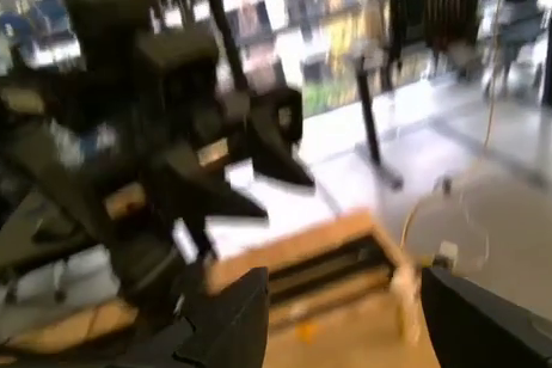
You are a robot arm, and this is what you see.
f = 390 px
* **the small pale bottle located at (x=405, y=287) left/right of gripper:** Right
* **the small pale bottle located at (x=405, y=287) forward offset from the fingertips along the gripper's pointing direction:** 18.5 cm
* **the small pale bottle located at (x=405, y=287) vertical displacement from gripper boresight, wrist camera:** Down by 11.4 cm
